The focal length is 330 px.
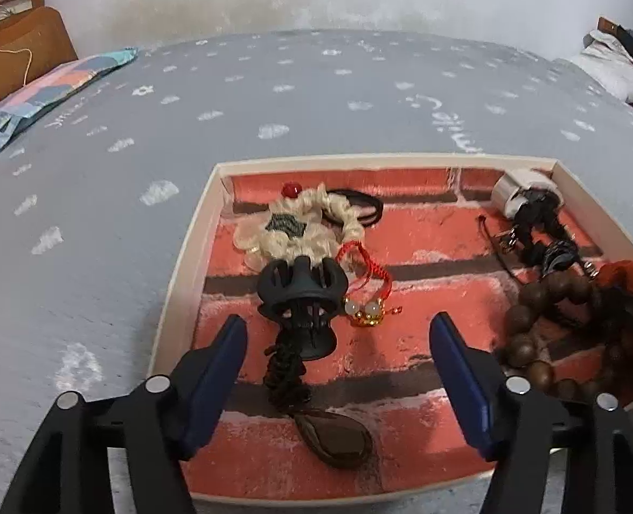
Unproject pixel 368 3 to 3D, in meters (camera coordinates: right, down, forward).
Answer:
(0.189, -0.977, 1.004)

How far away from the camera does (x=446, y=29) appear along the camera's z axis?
106.5 cm

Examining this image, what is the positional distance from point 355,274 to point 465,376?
0.137 meters

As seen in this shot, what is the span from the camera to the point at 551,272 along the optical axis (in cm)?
18.8

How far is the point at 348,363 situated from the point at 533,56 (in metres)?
1.464

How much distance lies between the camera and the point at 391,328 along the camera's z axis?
0.597 ft

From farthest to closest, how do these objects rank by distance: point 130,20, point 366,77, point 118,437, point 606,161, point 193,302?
point 130,20 > point 366,77 > point 606,161 > point 193,302 > point 118,437

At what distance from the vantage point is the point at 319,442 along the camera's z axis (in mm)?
130

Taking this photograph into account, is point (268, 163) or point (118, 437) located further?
point (268, 163)

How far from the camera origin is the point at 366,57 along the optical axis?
0.685 meters

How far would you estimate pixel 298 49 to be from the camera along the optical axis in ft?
2.516

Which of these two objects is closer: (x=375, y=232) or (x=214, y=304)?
(x=214, y=304)

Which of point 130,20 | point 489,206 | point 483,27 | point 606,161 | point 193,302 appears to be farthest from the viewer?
point 483,27

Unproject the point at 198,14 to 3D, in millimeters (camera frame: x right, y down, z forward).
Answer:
(-484, -938, 996)

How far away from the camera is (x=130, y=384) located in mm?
159

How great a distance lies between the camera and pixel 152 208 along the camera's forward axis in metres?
0.275

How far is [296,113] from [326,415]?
38.8cm

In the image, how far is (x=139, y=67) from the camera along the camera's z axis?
78.9 cm

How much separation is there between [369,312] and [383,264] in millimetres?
48

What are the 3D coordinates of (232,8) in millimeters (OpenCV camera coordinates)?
(-341, -949, 995)

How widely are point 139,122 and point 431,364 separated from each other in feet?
1.676

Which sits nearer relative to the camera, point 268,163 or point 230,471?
point 230,471

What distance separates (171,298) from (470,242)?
20.4cm
